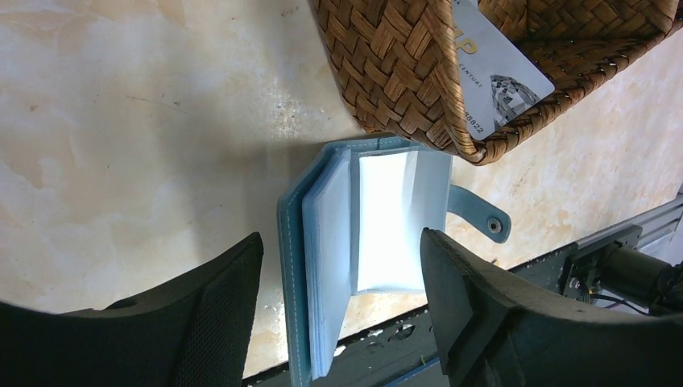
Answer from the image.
Is the basket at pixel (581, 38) still farther away than 5.2cm along the line the tool tip is pointing?
[A] Yes [B] No
[A] Yes
Could you tell me how far to the left or right the basket is from the fingers?
[A] 14.4cm right [B] 14.4cm left
[A] 14.4cm right
